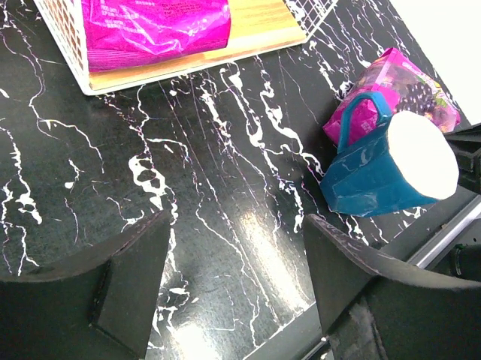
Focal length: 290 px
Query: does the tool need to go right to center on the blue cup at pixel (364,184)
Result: yes
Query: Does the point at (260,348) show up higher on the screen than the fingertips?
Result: no
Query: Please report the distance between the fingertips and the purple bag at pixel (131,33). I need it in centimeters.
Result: 19.0 cm
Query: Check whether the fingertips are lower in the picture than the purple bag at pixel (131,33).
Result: yes
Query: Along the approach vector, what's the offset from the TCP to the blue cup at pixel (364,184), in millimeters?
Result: 95 mm
